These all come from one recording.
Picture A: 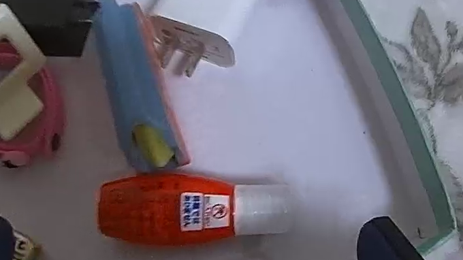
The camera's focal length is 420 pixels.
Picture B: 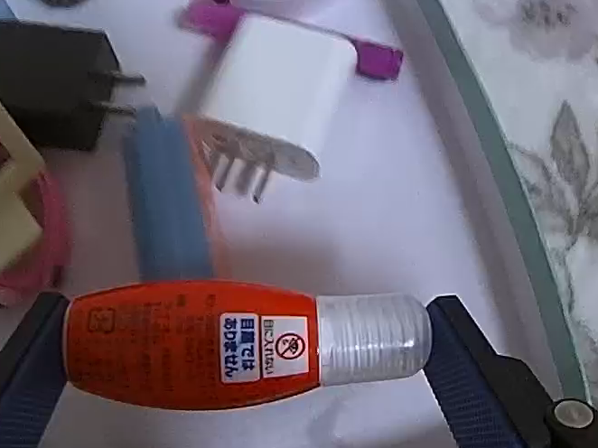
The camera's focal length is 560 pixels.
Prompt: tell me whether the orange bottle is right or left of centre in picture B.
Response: left

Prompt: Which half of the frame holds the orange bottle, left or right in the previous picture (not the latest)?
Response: left

